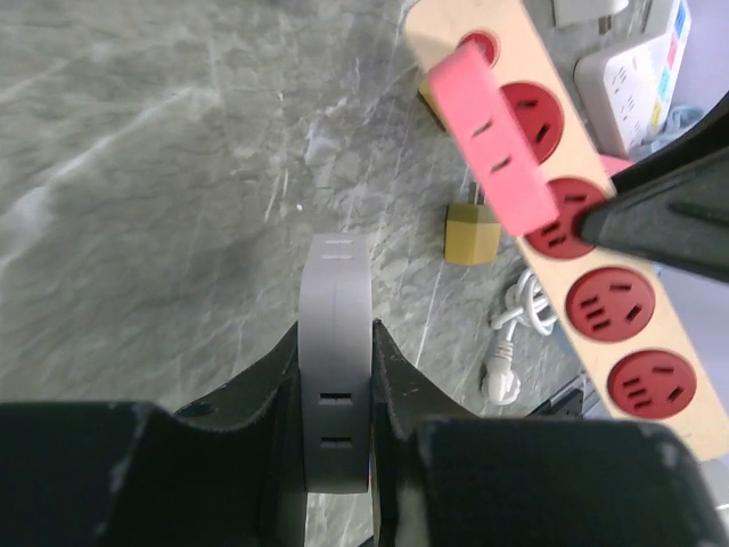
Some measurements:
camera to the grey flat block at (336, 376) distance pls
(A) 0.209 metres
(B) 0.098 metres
B
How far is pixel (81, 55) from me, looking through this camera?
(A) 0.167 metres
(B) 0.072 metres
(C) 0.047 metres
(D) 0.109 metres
A
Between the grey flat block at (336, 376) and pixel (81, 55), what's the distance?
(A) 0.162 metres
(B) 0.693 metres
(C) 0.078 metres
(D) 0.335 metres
A
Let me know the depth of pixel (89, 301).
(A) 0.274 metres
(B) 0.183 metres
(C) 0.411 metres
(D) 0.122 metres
B
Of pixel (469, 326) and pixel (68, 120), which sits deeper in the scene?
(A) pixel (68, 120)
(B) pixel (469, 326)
B
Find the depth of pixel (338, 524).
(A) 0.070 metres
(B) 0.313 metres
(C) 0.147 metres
B
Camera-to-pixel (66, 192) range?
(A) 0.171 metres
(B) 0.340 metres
A
